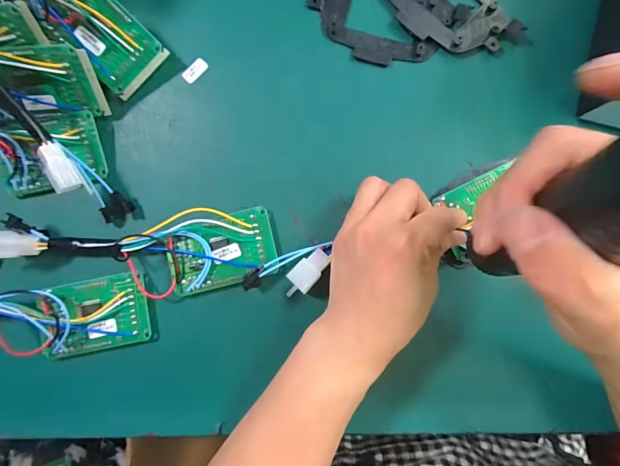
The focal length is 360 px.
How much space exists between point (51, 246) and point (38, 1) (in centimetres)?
15.9

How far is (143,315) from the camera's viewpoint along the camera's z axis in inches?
10.55

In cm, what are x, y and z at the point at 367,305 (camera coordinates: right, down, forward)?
(3.3, 4.0, 20.6)

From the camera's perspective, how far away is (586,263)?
0.345 feet

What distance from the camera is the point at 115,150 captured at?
27.7 centimetres

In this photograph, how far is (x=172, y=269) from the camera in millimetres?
269

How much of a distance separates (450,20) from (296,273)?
0.219 metres

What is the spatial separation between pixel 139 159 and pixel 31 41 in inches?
3.76

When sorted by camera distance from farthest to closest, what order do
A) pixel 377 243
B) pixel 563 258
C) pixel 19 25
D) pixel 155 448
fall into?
pixel 155 448 > pixel 19 25 > pixel 377 243 > pixel 563 258

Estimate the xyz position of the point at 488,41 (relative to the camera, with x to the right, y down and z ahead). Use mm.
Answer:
(134, -144, 255)

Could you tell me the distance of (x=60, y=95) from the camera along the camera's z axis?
0.858ft

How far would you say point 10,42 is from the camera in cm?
23.8

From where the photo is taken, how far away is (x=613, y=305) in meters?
0.108

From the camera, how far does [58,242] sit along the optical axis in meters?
0.270

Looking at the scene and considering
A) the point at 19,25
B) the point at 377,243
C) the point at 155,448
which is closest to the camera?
the point at 377,243

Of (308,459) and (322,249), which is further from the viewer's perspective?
(322,249)

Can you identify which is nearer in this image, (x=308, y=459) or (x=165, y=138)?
(x=308, y=459)

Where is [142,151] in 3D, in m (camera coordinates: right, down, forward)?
(-0.123, -0.061, 0.277)

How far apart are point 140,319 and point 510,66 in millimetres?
333

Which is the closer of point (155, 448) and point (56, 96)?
point (56, 96)

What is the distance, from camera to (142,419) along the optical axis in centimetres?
26.8

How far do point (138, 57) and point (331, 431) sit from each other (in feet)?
0.918

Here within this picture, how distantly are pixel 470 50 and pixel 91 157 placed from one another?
0.950 ft
